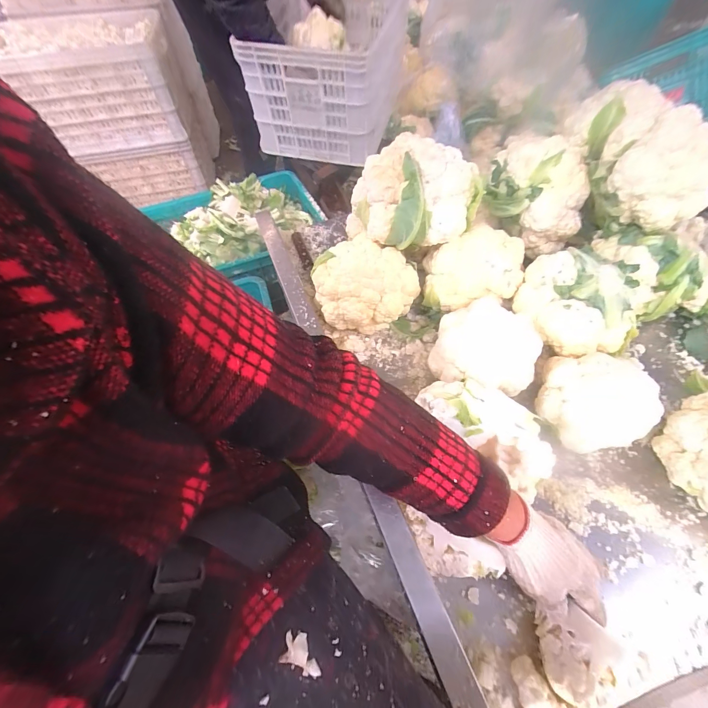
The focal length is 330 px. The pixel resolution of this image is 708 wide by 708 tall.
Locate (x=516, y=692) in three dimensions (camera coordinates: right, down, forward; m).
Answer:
(0.170, 0.355, 0.344)

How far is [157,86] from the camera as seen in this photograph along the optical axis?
100.3cm

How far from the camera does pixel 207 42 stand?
867 millimetres

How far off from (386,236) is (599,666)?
546 mm

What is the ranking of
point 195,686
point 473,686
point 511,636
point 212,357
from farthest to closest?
point 511,636, point 473,686, point 195,686, point 212,357

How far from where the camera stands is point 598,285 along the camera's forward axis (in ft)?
1.53

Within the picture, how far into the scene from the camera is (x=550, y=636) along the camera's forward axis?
354 mm

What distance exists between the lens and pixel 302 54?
731mm

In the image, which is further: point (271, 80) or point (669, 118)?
point (271, 80)

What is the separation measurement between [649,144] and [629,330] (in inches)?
10.23

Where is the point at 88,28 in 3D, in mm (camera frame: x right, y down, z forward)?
(-820, -1003, 1013)

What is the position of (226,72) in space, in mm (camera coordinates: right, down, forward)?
(-355, -779, 910)

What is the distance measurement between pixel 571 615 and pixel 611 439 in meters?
0.21

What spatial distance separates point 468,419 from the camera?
1.328 feet

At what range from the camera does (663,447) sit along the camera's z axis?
0.45 meters

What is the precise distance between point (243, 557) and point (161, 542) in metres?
0.08

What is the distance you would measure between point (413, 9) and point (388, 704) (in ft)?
6.51

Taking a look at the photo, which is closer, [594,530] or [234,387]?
[234,387]

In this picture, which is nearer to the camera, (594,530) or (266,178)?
(594,530)

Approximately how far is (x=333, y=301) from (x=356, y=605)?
391mm

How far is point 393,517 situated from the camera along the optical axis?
0.39m

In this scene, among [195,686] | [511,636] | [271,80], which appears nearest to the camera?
[195,686]

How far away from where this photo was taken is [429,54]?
108.5cm
